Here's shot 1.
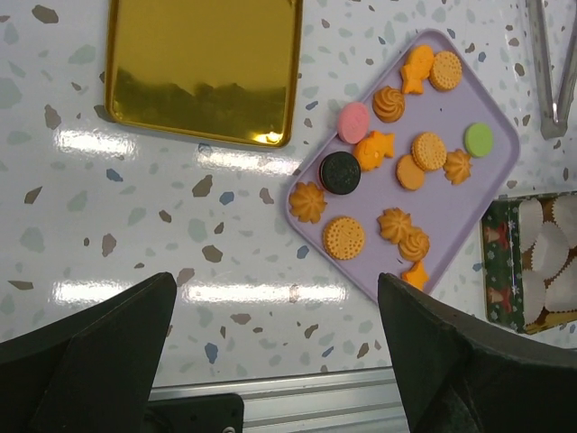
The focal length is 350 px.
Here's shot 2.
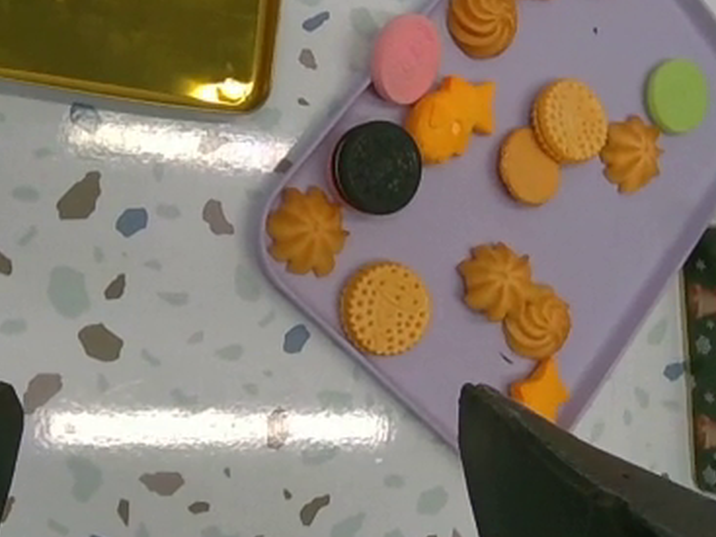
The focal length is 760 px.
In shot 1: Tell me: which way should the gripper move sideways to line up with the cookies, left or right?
right

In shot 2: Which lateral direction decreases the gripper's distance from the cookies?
right

